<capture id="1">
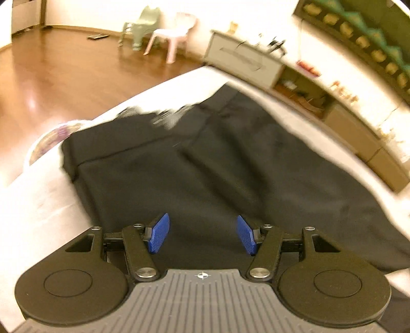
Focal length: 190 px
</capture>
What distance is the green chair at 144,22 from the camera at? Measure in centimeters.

approx. 140.0 cm

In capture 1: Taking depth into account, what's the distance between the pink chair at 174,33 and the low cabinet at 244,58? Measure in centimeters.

approx. 71.3 cm

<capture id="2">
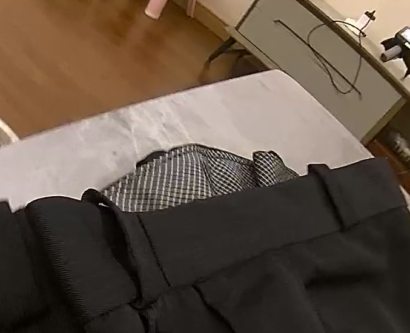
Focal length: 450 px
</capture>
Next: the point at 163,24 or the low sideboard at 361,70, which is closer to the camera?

the low sideboard at 361,70

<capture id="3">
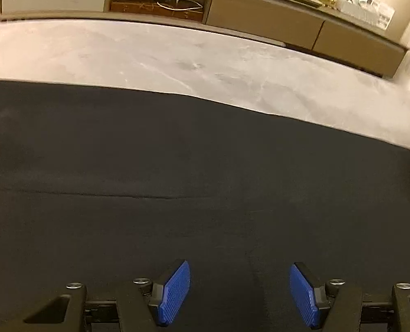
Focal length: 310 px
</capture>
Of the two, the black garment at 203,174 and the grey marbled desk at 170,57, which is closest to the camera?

the black garment

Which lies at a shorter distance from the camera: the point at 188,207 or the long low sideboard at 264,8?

the point at 188,207

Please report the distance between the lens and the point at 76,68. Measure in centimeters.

approx. 32.5 cm

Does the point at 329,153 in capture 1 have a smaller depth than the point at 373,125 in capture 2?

yep

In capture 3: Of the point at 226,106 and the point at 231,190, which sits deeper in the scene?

the point at 226,106

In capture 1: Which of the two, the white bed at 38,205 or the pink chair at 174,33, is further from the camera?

the pink chair

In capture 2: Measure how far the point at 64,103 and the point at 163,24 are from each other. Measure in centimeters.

approx. 81.0 cm

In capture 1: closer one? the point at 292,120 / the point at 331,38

the point at 292,120

